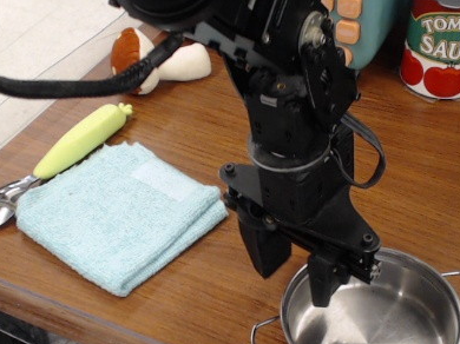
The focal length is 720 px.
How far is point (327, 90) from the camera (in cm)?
30.2
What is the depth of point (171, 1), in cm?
20.9
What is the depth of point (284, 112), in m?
0.307
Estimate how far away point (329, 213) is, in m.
0.365
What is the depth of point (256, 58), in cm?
26.7
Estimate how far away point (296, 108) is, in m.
0.303
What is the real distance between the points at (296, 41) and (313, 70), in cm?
1.7
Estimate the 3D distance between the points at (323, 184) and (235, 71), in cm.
7.5
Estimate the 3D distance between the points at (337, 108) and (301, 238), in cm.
8.7
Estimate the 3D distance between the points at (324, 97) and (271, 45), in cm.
5.3
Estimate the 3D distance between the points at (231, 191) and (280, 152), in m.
0.078
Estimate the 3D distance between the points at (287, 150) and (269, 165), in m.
0.011
